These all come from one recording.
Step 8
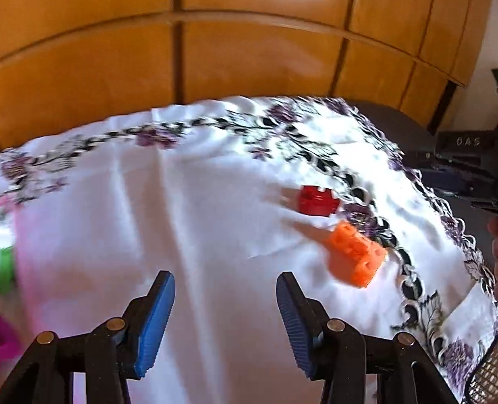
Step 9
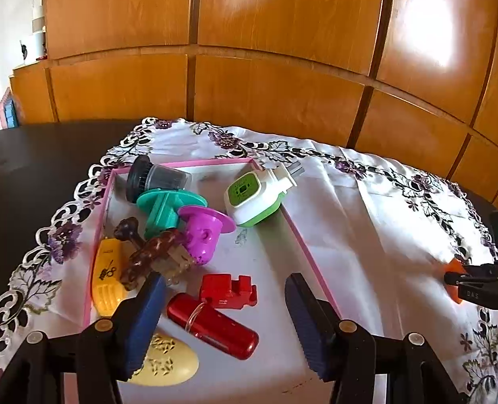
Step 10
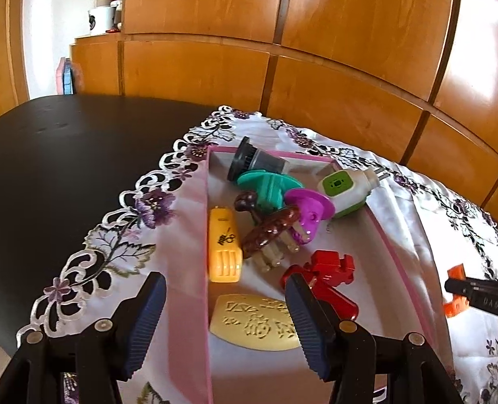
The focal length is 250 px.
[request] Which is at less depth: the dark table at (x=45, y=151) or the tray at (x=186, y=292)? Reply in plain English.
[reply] Looks like the tray.
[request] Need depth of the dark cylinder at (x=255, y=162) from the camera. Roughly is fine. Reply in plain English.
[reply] Maybe 28 cm.
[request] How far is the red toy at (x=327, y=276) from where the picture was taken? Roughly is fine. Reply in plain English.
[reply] That's 20 cm.
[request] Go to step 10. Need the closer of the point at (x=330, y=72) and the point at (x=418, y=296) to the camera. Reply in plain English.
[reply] That would be the point at (x=418, y=296).
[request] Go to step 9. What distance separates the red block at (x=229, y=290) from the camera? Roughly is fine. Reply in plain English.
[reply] Estimated at 18 cm.
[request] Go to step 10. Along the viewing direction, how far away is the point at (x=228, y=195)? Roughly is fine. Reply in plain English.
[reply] Close to 29 cm.
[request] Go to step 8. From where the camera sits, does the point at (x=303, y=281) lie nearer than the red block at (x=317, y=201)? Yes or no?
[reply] yes
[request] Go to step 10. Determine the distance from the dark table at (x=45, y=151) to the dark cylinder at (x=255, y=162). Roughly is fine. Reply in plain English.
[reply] Close to 36 cm.
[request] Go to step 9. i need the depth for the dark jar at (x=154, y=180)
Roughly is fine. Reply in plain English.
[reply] Depth: 25 cm.
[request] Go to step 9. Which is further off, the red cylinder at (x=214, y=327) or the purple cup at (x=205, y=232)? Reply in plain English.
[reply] the purple cup
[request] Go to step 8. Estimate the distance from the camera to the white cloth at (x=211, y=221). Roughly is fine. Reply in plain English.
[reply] Close to 23 cm.
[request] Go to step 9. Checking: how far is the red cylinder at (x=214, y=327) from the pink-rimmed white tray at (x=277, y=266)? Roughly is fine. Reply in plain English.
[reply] 10 cm or so.
